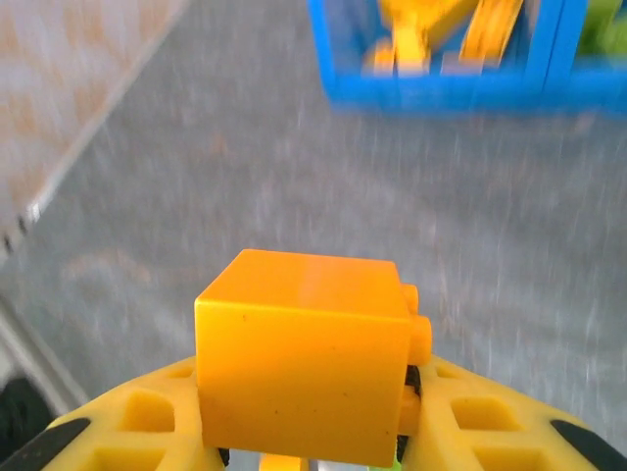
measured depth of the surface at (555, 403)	24 centimeters
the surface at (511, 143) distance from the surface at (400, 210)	10 centimeters
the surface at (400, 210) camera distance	31 centimeters
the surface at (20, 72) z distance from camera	44 centimeters
